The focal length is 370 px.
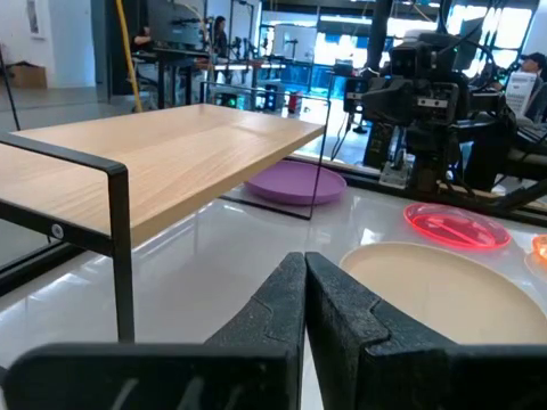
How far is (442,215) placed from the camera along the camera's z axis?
25.33 inches

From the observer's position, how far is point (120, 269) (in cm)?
17.3

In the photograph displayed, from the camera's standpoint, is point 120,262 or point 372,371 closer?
point 372,371

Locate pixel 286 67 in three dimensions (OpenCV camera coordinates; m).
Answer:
(0.147, -1.562, 4.213)

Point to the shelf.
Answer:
(173, 171)

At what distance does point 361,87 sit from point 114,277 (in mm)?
512

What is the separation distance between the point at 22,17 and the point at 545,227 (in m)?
6.105

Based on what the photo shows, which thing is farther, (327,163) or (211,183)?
(327,163)

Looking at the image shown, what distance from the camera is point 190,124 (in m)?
0.428

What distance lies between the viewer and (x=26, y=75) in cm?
494.7

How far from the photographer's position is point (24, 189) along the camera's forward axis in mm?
209

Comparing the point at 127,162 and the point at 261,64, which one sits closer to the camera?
the point at 127,162

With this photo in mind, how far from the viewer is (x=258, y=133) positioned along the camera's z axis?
1.385ft

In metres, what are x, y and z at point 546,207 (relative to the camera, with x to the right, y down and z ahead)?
(0.538, 0.006, 0.727)

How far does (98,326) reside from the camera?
1.040 ft

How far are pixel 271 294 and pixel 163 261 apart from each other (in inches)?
14.73

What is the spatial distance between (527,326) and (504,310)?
2.9 cm

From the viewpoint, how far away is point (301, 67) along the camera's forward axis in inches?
163.45
